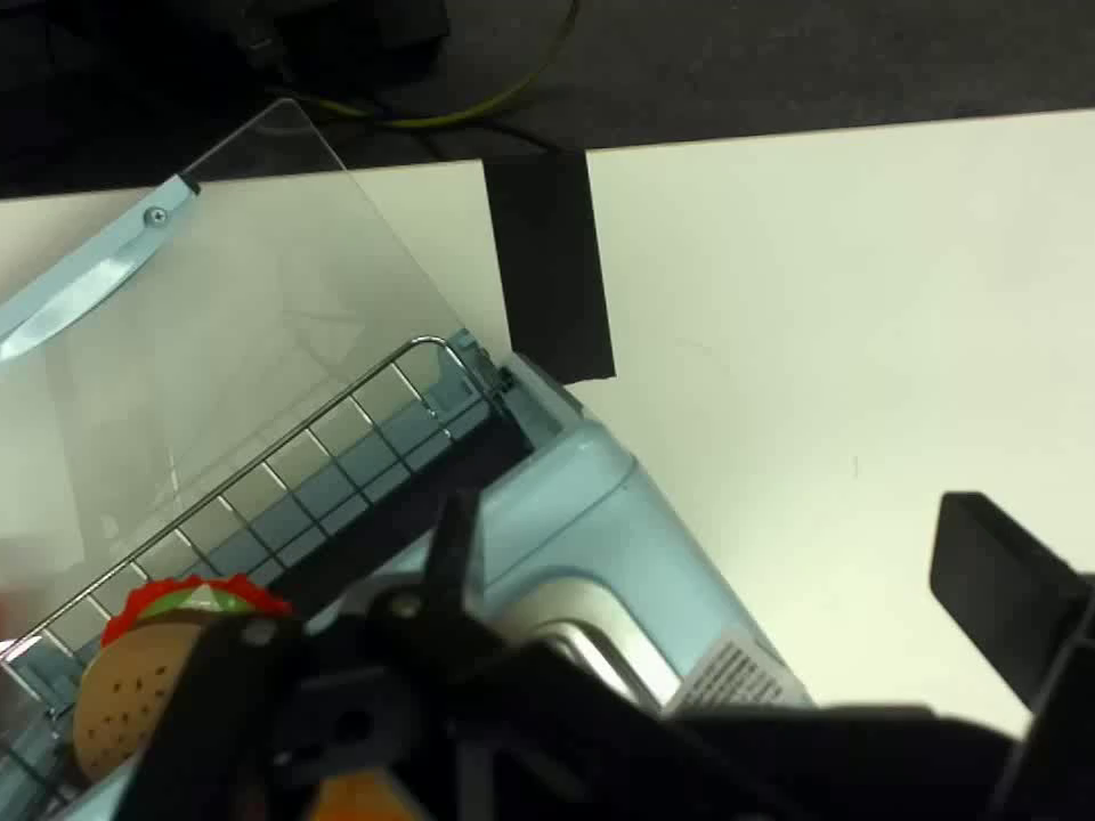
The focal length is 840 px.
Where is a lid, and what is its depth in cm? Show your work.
Location: (140, 368)
Edges: (48, 271), (202, 494)
Apparent size = sqrt((202 - 48)^2 + (494 - 271)^2) = 271 px
Physical size: about 12.2 cm
Distance = focal length * physical size / apparent size = 840 * 12.2 / 271 = 37.8 cm
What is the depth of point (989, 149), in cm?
43.3
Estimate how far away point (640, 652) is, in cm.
23.2
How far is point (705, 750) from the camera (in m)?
0.08
